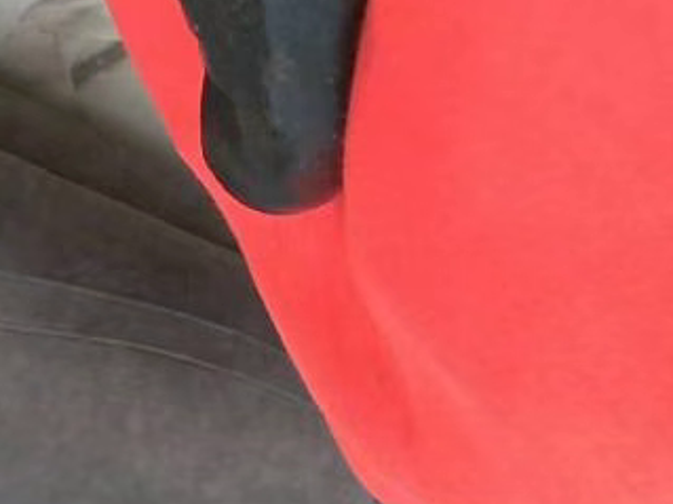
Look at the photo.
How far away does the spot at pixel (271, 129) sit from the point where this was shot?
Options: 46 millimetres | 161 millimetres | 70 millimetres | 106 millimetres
70 millimetres
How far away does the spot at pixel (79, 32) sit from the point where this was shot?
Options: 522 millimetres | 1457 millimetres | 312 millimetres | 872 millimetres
872 millimetres
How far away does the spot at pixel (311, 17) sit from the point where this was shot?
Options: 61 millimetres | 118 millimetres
61 millimetres
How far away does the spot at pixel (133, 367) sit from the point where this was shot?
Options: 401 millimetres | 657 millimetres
657 millimetres
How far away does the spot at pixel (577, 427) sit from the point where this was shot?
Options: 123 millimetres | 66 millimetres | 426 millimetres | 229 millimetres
66 millimetres
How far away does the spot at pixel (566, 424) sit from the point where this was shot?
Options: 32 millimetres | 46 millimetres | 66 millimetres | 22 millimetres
66 millimetres
